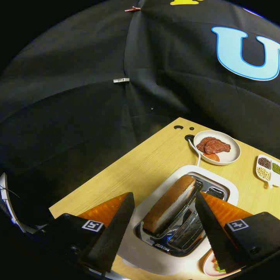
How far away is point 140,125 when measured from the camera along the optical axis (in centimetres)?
83.0

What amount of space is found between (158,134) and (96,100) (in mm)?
378

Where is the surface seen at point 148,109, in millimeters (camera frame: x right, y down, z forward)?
(47, -216, 777)

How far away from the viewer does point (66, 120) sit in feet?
1.79

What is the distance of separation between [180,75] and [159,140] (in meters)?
0.40

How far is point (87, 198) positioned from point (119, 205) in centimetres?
29.4

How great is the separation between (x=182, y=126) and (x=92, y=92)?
1.643 feet

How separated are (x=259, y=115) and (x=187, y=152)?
0.40 m

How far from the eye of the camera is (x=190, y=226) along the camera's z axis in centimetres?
11.1

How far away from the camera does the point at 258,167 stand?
12.12 inches

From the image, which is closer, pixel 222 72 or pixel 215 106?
pixel 222 72

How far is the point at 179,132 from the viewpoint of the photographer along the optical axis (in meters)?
0.56

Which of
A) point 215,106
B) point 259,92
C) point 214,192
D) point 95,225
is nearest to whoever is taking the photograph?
point 95,225

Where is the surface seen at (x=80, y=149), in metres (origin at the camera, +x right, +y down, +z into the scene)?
(-0.332, 0.057, 0.653)

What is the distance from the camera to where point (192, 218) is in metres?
0.12

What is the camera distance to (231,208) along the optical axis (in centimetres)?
7.6

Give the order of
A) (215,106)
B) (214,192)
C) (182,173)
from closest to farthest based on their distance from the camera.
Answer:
(214,192), (182,173), (215,106)

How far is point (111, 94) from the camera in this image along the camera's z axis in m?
0.66

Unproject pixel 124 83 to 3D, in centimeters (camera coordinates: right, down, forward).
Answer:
(-10.5, -37.6, 67.3)

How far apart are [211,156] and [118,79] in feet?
2.11

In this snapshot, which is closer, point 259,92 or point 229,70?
point 259,92

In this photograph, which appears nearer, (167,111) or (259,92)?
(259,92)

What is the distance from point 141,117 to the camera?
80.3cm
